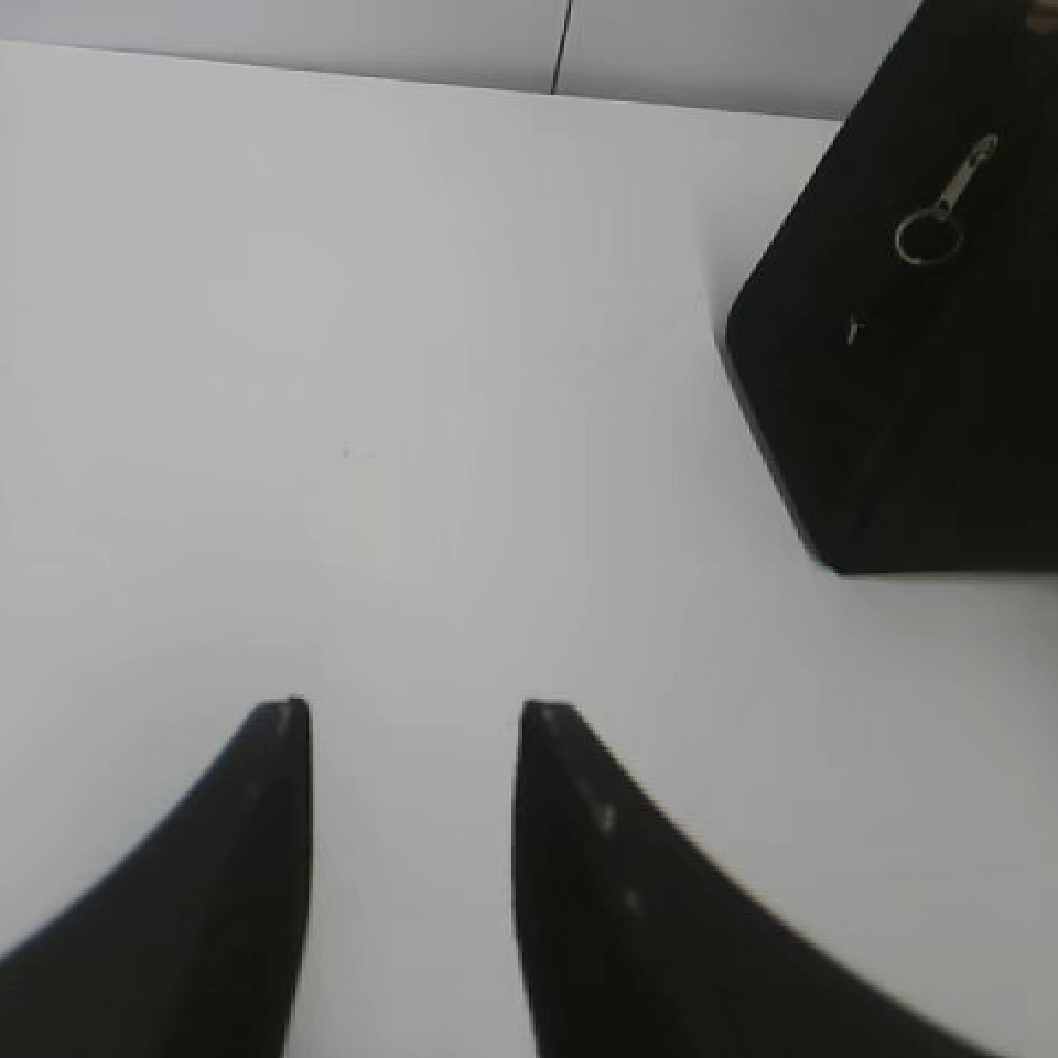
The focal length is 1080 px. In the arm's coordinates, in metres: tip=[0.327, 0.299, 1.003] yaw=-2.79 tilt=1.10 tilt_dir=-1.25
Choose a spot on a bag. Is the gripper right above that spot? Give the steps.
Bag: pixel (913, 329)
Going straight down, the gripper lands: below the picture
Gap right in the picture ≈ 0.189 m
Gap up in the picture ≈ 0.252 m
Picture right, in the arm's axes = (cos(yaw), sin(yaw)) = (cos(-2.79), sin(-2.79)) = (-0.939, -0.344)
Picture up, in the arm's axes = (-sin(yaw), cos(yaw)) = (0.344, -0.939)
Move = gap right × picture right + gap up × picture up = 0.189 × (-0.939, -0.344) + 0.252 × (0.344, -0.939) = (-0.091, -0.302) m
New position = tip + move = (0.327, 0.299) + (-0.091, -0.302) = (0.236, -0.003) m
Length of the move = √((-0.091)² + (-0.302)²) = 0.315 m
Lined up (within 0.02 m)? 0.315 ≥ 0.02, so no
